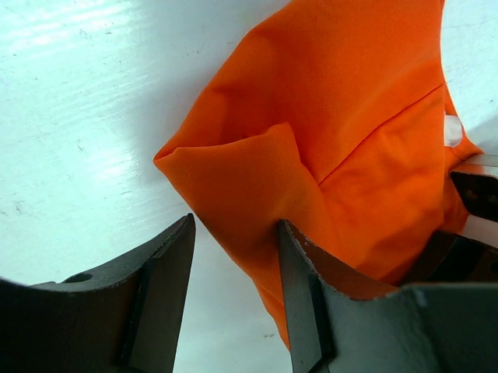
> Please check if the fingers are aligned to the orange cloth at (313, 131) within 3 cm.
no
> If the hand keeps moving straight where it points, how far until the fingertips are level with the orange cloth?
5.3 cm
